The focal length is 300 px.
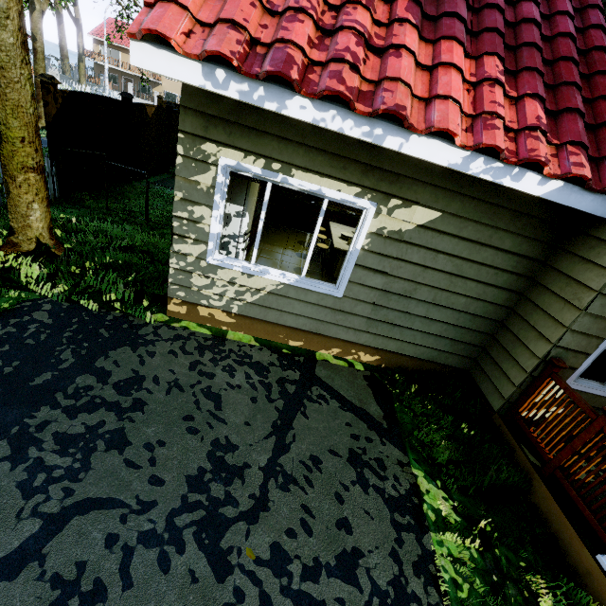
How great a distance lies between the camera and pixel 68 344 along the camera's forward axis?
3729 millimetres

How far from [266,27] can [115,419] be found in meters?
4.21

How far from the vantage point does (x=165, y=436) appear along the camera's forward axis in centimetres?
308

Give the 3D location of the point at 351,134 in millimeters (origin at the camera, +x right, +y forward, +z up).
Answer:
(490, 3043, 1688)

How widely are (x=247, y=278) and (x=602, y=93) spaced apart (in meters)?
4.86

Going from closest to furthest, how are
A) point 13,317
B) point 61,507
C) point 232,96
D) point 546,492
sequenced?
1. point 61,507
2. point 232,96
3. point 546,492
4. point 13,317

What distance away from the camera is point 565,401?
11.6 feet

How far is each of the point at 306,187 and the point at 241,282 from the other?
62.9 inches

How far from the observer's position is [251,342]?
15.6ft

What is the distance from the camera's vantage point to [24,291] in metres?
4.34

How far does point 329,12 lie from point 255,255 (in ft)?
9.14

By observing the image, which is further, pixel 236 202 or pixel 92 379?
pixel 236 202

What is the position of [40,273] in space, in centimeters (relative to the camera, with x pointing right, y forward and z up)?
(-393, 454, 45)

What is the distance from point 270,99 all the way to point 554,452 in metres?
4.96

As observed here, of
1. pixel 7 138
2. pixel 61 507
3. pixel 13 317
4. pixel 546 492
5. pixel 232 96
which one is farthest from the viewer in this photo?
pixel 7 138

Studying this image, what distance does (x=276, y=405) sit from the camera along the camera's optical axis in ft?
12.5

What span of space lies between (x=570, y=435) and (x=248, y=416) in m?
3.64

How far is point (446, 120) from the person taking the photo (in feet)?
9.64

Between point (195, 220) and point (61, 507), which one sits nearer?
point (61, 507)

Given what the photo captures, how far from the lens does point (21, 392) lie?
3068 millimetres

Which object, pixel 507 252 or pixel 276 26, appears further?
pixel 507 252

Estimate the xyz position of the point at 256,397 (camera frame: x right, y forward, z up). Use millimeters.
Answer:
(-591, 3822, -1188)

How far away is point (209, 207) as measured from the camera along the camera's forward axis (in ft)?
12.8
